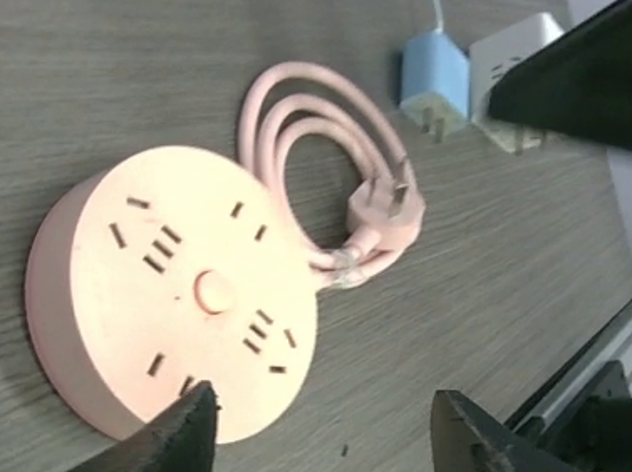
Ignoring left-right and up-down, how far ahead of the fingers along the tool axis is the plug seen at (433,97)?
The forward distance from the fingertips along the gripper's axis to the plug seen at (433,97) is 9.9 in.

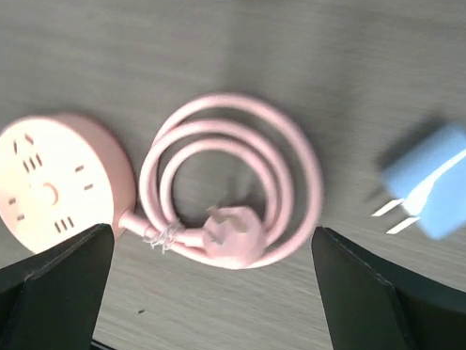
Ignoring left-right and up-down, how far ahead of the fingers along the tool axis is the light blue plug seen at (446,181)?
The forward distance from the fingertips along the gripper's axis to the light blue plug seen at (446,181) is 1.2 in.

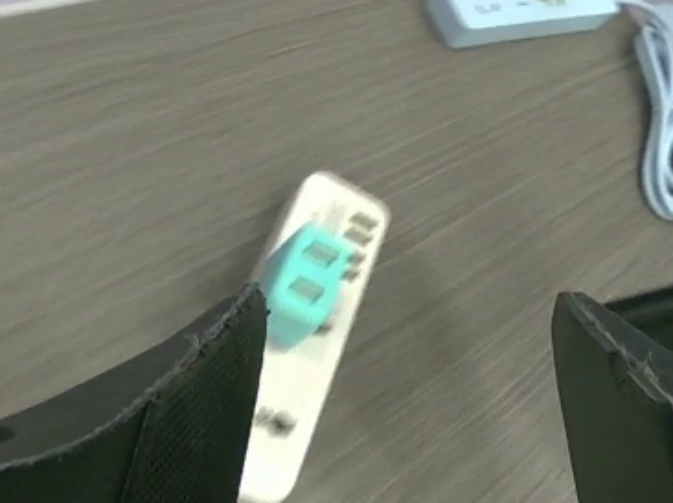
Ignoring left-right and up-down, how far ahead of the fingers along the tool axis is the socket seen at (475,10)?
The forward distance from the fingertips along the gripper's axis to the socket seen at (475,10) is 13.4 in.

